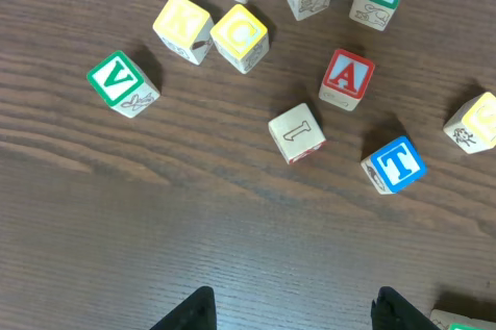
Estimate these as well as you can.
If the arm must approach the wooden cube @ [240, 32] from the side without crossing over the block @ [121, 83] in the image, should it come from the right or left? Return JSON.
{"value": "right"}
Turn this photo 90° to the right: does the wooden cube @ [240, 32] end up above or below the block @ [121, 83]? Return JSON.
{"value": "below"}
